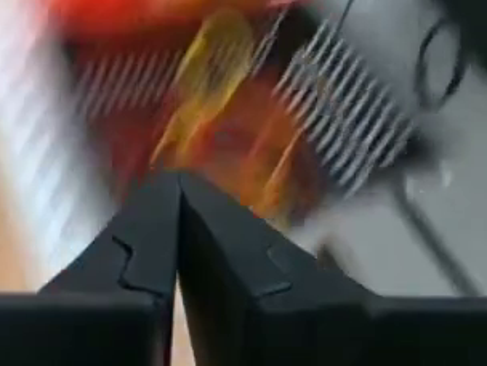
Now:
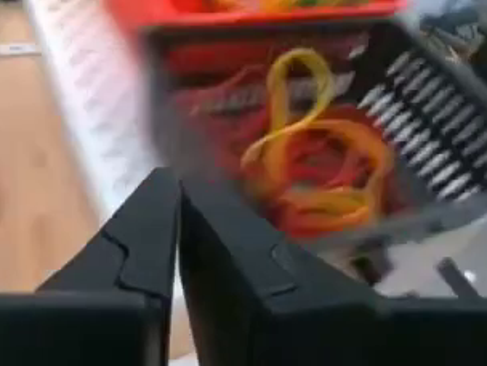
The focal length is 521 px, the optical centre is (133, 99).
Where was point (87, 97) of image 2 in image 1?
[4, 88]
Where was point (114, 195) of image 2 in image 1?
[29, 193]
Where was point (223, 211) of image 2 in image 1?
on the gripper
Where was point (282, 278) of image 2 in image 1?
on the gripper
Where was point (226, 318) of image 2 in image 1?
on the gripper
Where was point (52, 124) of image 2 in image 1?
out of view
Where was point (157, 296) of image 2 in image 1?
on the gripper
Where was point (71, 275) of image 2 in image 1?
on the gripper
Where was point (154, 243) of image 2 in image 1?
on the gripper
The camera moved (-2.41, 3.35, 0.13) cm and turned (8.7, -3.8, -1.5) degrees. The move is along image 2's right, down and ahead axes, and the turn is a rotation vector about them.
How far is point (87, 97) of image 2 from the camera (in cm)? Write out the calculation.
In image 1: (4, 88)
Lens distortion: small
Corrected for the turn = (4, 88) rotated by (-8.7, 3.8, 1.5) degrees = (39, 164)
Shift in y = 164 − 97 = 67 px
Pixels from centre = 164 − 99 = 65 px
Depth = (focal length × move down − pixels from centre × move ahead) ÷ shift = (521 × 3.35 − 65 × 0.13) ÷ 67 = (1745.35 − 8.45) ÷ 67 = 1736.9 ÷ 67 = 25.9 cm
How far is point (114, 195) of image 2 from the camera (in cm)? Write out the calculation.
In image 1: (29, 193)
Lens distortion: small
Corrected for the turn = (29, 193) rotated by (-8.7, 3.8, 1.5) degrees = (58, 274)
Shift in y = 274 − 195 = 79 px
Pixels from centre = 274 − 99 = 175 px
Depth = (focal length × move down − pixels from centre × move ahead) ÷ shift = (521 × 3.35 − 175 × 0.13) ÷ 79 = (1745.35 − 22.75) ÷ 79 = 1722.6 ÷ 79 = 21.8 cm
